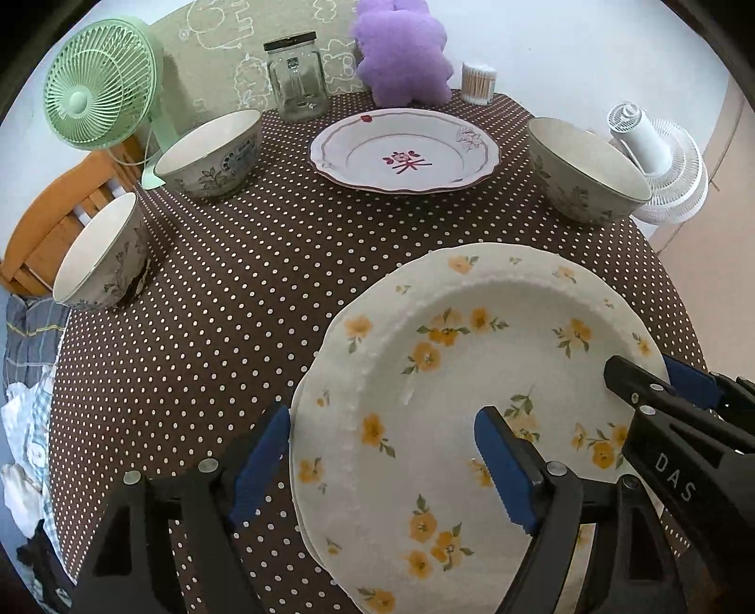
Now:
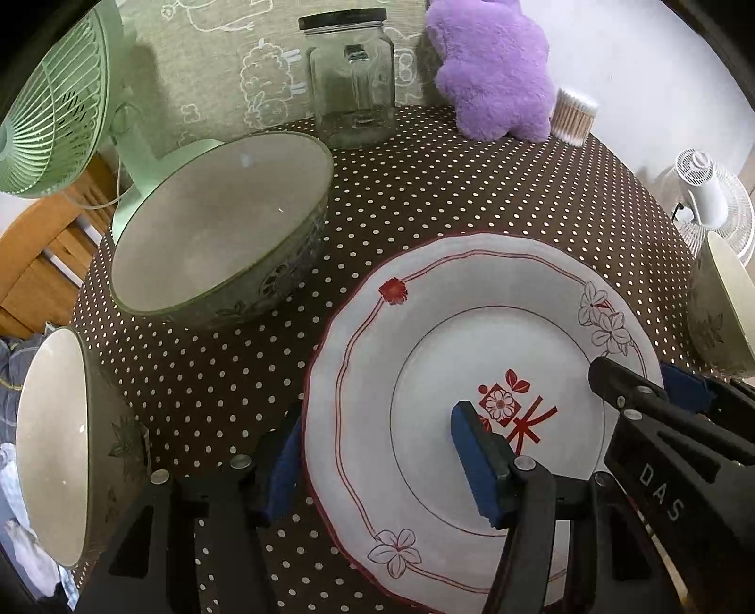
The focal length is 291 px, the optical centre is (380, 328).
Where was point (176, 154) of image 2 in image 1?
[190, 132]
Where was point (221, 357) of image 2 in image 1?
[202, 217]
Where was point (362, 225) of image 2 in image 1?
[291, 156]
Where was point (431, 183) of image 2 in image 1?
hidden
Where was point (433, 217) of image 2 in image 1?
hidden
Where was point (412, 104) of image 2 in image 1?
[355, 92]
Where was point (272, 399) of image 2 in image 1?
[222, 227]
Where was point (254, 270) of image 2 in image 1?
[220, 151]
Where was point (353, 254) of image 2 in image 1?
[281, 168]
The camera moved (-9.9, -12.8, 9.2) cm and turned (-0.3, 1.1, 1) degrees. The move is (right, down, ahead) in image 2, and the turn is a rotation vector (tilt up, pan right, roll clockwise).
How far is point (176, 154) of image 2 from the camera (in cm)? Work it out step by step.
Match in image 1: (190, 132)
Lens distortion: too large to triangulate
Depth by eye: about 23.5 cm
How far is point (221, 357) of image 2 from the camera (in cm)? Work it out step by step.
Match in image 1: (202, 217)
Lens distortion: too large to triangulate
Depth by eye: about 14.7 cm
